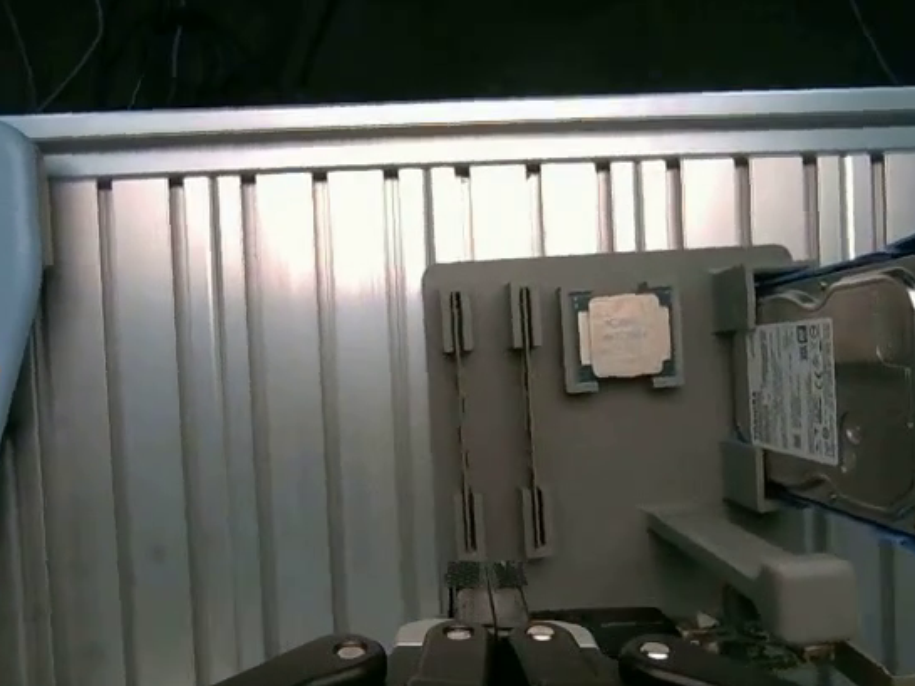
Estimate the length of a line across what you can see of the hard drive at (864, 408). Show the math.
True span ≈ 10.2 cm
Edge pixels: (864, 259), (864, 519)
Apparent span = 519 − 259 = 260 px
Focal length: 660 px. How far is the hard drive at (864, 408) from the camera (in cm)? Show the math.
Distance = focal length × true span ÷ apparent span = 660 × 10.2 ÷ 260 = 25.9 cm
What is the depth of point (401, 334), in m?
0.367
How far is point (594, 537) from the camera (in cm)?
36.4
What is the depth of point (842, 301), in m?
0.262
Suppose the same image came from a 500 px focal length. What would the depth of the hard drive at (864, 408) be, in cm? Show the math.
Distance = focal length × true span ÷ apparent span = 500 × 10.2 ÷ 260 = 19.6 cm
